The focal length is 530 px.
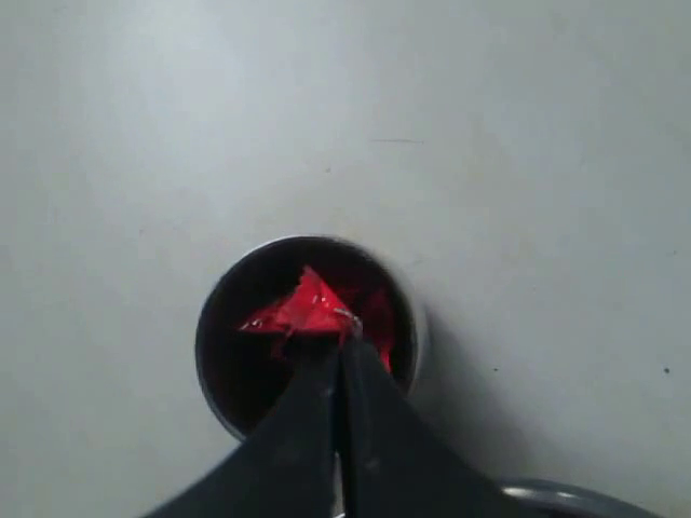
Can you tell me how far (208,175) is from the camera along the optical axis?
250 mm

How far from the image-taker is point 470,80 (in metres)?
0.239

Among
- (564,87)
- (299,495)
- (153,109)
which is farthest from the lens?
(153,109)

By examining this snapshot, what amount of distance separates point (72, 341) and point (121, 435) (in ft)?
0.160

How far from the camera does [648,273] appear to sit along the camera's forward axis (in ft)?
0.710

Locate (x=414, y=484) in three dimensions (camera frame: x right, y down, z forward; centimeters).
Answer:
(0.9, 3.0, 6.6)

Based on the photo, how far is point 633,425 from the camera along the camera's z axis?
20.9 cm

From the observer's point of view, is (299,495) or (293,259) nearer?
(299,495)

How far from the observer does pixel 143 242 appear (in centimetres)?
25.0

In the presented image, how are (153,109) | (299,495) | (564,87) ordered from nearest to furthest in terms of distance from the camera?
(299,495), (564,87), (153,109)

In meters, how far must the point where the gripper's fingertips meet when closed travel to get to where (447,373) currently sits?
0.114

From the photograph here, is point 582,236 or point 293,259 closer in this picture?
point 293,259

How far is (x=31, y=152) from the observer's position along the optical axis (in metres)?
0.265

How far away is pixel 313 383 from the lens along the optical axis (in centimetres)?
9.4

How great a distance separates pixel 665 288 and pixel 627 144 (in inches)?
2.42

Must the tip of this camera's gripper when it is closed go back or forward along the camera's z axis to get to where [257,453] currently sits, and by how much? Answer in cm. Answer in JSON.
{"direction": "back", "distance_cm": 4.7}

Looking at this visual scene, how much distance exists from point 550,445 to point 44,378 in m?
0.222

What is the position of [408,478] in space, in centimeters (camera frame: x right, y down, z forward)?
(0.8, 3.0, 6.7)

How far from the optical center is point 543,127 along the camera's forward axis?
231mm

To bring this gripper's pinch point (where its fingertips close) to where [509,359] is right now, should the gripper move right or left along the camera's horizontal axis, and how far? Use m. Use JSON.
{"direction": "right", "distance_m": 0.068}

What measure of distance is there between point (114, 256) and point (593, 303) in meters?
0.212

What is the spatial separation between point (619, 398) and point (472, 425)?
0.190ft

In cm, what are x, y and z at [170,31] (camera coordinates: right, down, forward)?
(-8.6, -10.1, 26.5)

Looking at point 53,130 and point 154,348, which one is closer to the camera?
point 154,348

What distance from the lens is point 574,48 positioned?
0.771 feet

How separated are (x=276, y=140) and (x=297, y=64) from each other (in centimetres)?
3.8

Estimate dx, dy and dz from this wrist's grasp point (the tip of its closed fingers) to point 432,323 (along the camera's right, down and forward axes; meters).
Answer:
(0.038, 0.005, 0.106)
